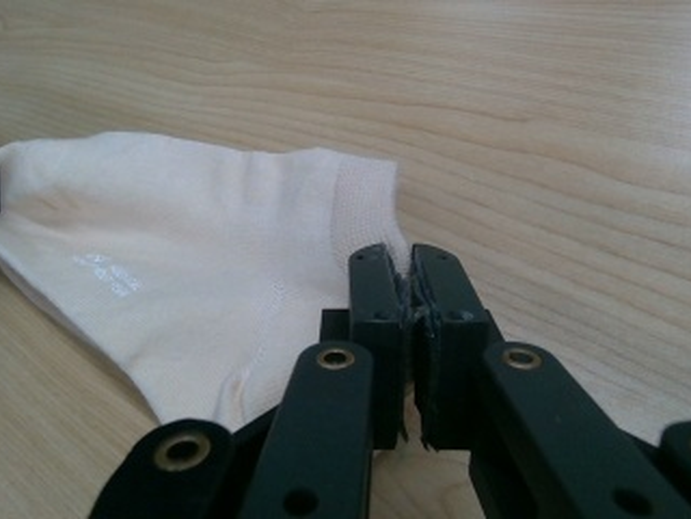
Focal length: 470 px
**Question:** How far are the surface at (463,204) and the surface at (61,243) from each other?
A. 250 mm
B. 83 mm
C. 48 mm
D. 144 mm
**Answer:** D. 144 mm

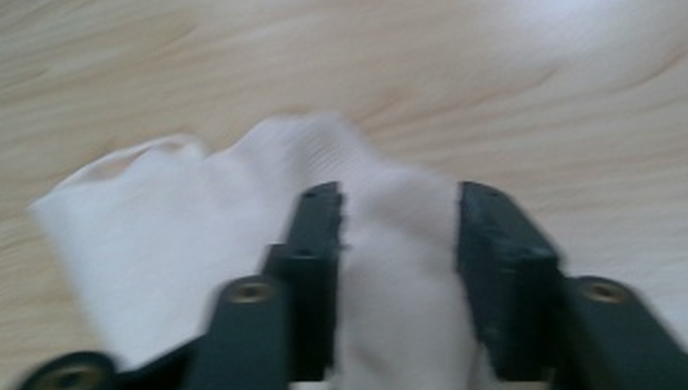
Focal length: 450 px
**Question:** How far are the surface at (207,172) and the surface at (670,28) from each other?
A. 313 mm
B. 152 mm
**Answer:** B. 152 mm

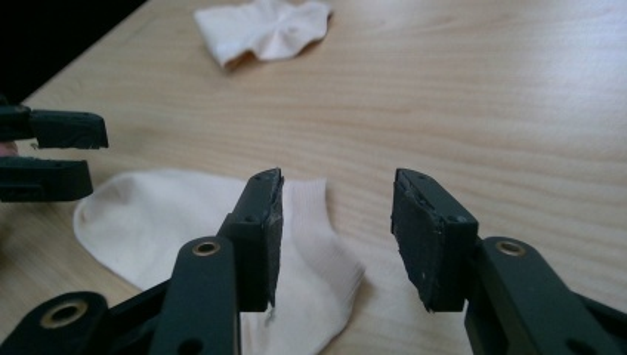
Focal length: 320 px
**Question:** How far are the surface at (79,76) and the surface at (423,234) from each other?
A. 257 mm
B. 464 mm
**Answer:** B. 464 mm

